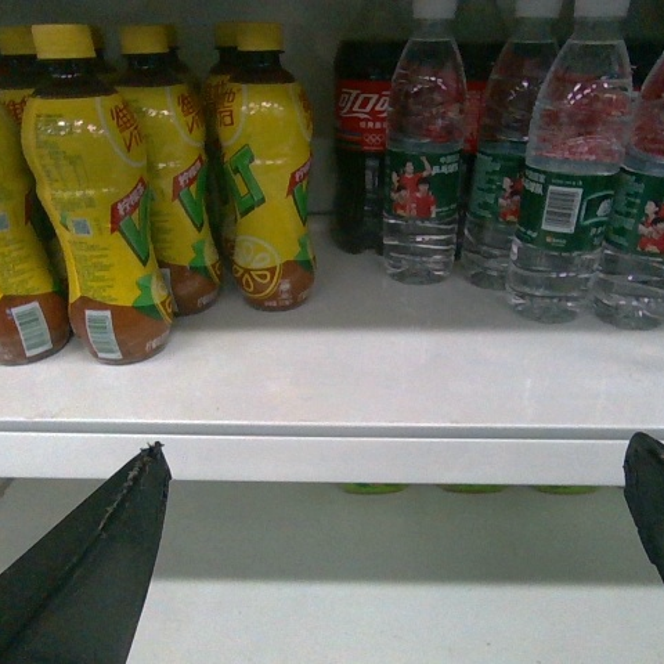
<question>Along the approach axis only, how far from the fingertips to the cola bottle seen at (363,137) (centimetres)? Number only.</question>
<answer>44.1</answer>
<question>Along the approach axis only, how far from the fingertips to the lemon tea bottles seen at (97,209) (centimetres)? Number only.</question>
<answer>24.7</answer>
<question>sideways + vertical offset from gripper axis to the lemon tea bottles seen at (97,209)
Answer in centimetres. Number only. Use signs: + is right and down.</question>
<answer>-15.1, 2.6</answer>
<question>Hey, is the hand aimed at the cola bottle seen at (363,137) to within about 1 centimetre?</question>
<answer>No</answer>
